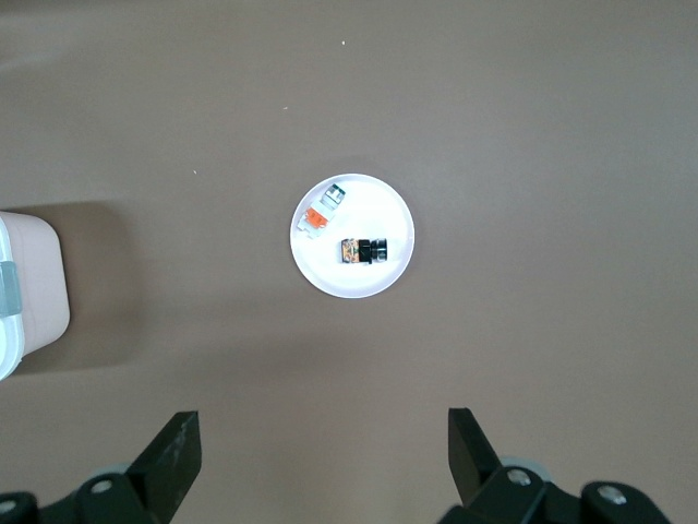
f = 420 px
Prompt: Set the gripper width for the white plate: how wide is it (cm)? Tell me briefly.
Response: Width-wise, the white plate comes in at 18.3 cm.

